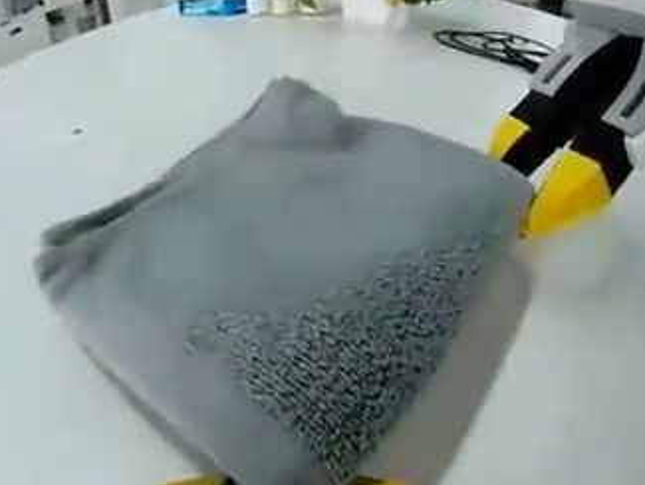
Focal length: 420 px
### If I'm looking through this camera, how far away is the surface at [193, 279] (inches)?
5.4 in

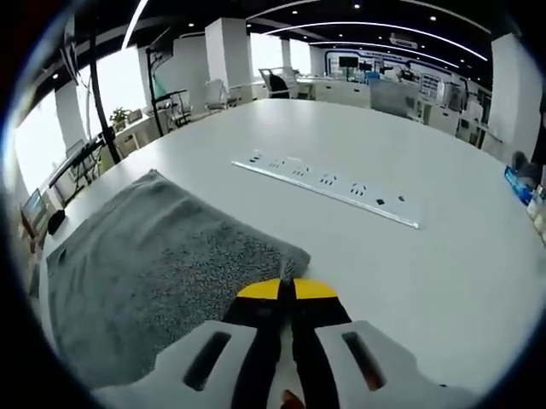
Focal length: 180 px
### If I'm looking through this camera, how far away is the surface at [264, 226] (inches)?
7.1 in

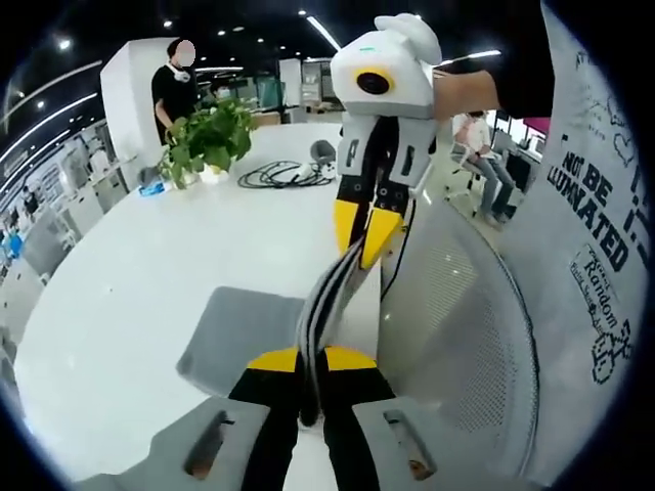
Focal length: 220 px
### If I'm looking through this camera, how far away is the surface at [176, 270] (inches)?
15.4 in

